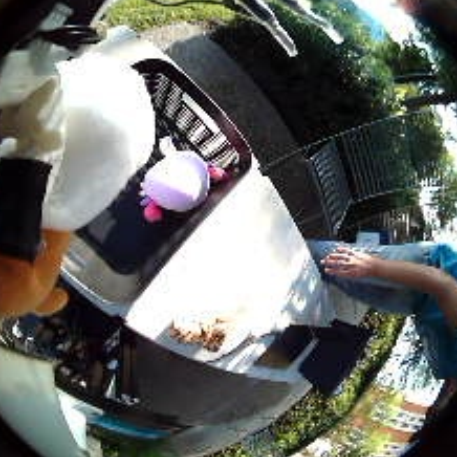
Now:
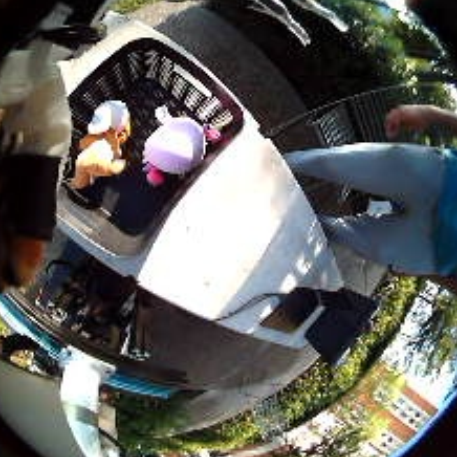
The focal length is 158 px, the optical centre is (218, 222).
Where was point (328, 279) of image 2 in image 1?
[321, 314]
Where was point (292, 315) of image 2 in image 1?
[285, 351]
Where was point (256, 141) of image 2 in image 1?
[257, 181]
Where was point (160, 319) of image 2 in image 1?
[144, 355]
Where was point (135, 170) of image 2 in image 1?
[131, 205]
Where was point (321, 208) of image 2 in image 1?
[311, 242]
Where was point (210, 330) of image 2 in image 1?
[200, 370]
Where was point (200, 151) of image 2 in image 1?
[204, 188]
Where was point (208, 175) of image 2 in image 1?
[212, 215]
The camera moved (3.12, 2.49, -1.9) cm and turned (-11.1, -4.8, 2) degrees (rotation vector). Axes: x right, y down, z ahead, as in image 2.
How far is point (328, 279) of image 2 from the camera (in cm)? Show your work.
Match in image 1: (321, 314)
Lens distortion: too large to triangulate
Estimated depth ≈ 76.3 cm
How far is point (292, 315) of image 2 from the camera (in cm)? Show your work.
Match in image 1: (285, 351)
Lens distortion: too large to triangulate
Estimated depth ≈ 69.7 cm
